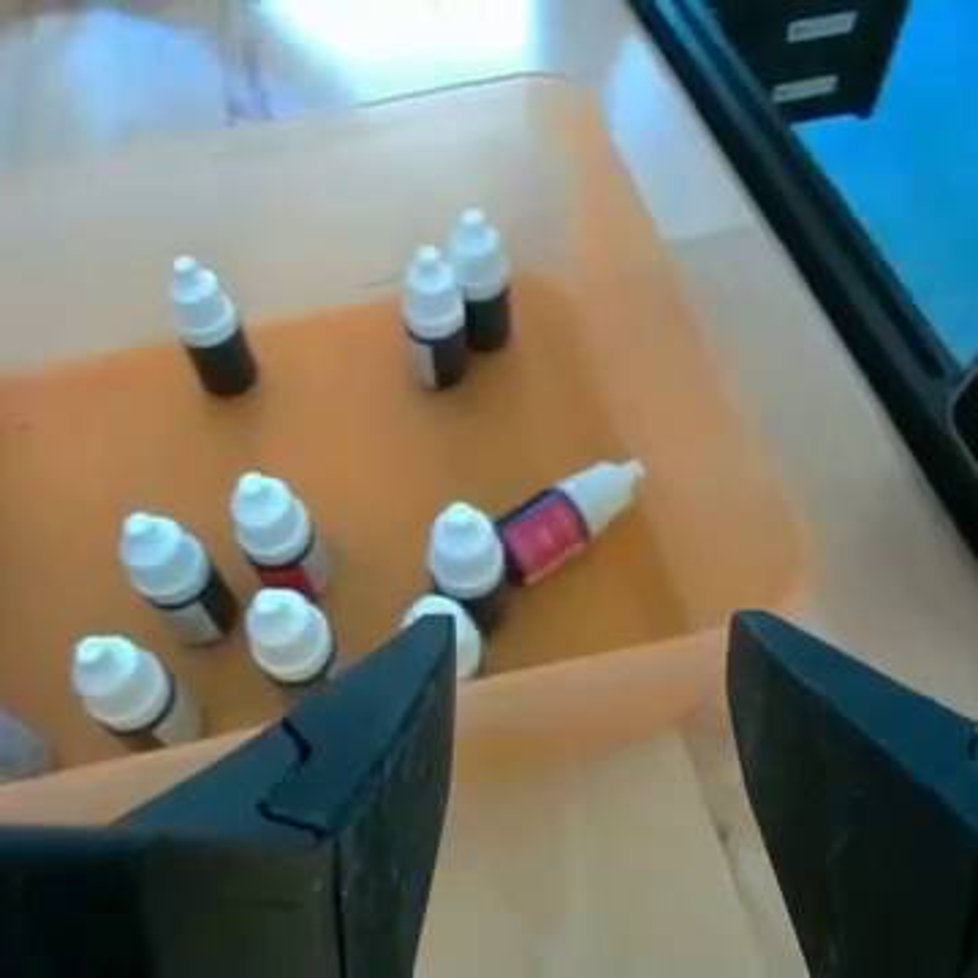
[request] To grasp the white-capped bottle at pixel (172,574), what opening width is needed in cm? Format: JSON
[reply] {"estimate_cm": 1.8}
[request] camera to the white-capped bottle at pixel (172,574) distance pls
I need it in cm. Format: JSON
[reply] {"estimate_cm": 20.9}
